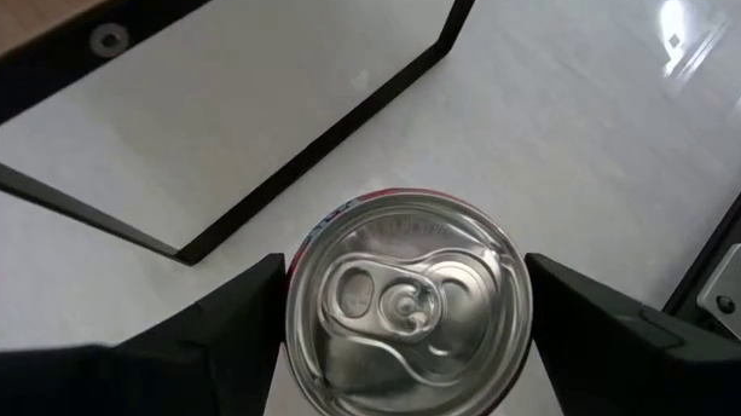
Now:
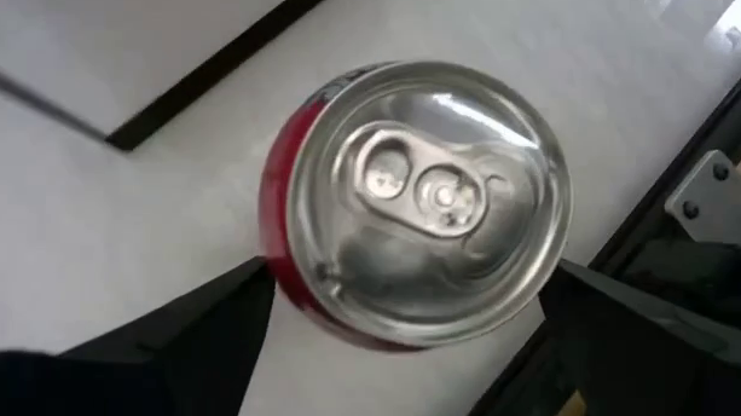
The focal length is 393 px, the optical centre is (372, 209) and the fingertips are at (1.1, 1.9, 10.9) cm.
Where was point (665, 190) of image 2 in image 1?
[695, 283]
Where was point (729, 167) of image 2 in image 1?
out of view
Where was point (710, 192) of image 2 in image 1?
out of view
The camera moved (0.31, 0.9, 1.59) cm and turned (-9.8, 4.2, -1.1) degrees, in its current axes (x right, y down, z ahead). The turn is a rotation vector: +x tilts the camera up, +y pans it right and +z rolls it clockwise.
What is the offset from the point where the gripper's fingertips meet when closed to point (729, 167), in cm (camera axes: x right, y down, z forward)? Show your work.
In image 1: out of view, so can't triangulate
Depth by eye ≈ 21.3 cm
Right of the camera ≈ 19.6 cm
Down from the camera ≈ -2.3 cm
From the fingertips = (right, down, depth) − fingertips = (19.6, -2.3, 21.3) − (1.1, 1.9, 10.9) = (18.5, -4.2, 10.4) cm
If I closed now, would that point be between the fingertips? no
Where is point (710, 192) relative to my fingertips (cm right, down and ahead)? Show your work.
In image 1: out of view, so can't triangulate
Depth by eye ≈ 20.9 cm
Right of the camera ≈ 18.2 cm
Down from the camera ≈ -0.9 cm
From the fingertips = (right, down, depth) − fingertips = (18.2, -0.9, 20.9) − (1.1, 1.9, 10.9) = (17.1, -2.8, 10.0) cm
If I closed now, would that point be between the fingertips? no
